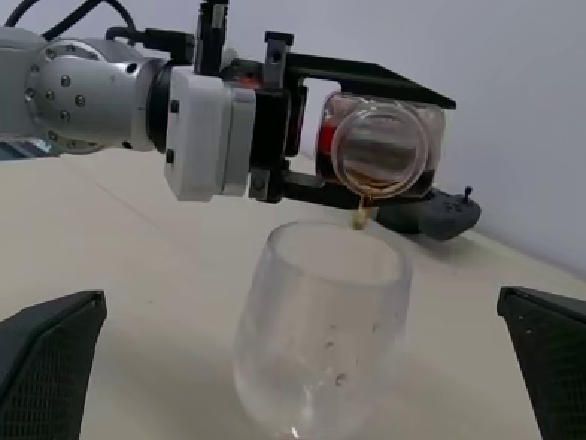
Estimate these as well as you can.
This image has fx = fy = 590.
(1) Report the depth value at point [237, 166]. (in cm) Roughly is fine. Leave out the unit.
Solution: 25
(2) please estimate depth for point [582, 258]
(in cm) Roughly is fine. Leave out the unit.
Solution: 72
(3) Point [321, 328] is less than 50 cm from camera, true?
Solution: yes
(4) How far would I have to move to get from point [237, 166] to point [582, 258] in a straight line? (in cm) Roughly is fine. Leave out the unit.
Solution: 60
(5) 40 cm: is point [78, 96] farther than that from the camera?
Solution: no
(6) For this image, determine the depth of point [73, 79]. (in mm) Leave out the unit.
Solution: 288
